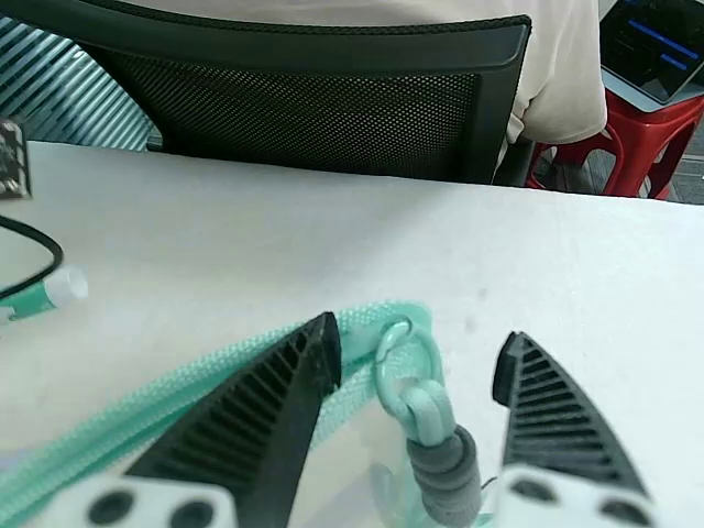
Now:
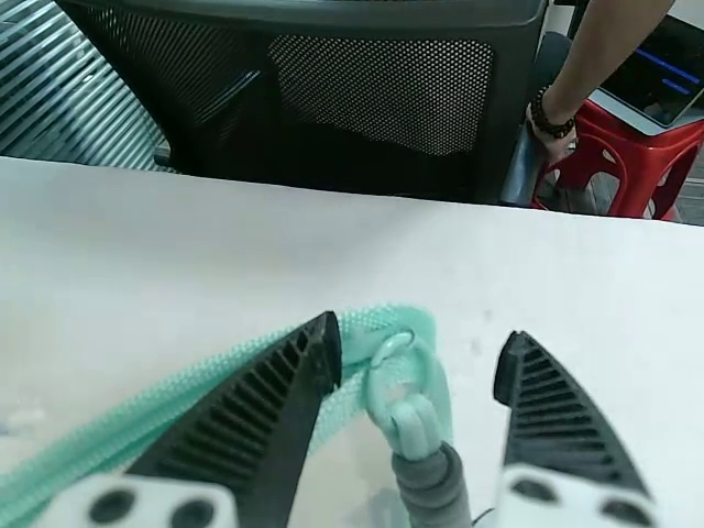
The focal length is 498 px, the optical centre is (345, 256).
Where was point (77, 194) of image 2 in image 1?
[70, 179]
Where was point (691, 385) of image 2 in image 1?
[685, 365]
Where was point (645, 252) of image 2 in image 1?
[641, 233]
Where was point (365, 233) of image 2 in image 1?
[362, 217]
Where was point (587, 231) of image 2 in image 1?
[585, 212]
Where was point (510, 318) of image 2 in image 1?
[507, 300]
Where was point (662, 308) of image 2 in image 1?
[658, 289]
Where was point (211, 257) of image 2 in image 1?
[208, 242]
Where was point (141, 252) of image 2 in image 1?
[136, 238]
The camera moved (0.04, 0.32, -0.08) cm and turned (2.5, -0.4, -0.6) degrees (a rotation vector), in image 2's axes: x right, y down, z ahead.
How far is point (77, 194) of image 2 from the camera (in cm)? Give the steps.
Match in image 1: (70, 179)
Lens distortion: small
With the camera's turn undone = (70, 179) rotated by (-2.5, 0.4, 0.6) degrees = (77, 199)
Disparity in y = 199 − 194 = 5 px, too small to triangulate
Depth ≈ 33.8 cm
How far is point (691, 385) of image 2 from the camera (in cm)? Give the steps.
Match in image 1: (685, 365)
Lens distortion: small
With the camera's turn undone = (685, 365) rotated by (-2.5, 0.4, 0.6) degrees = (693, 392)
Disparity in y = 392 − 385 = 7 px, too small to triangulate
Depth ≈ 26.6 cm
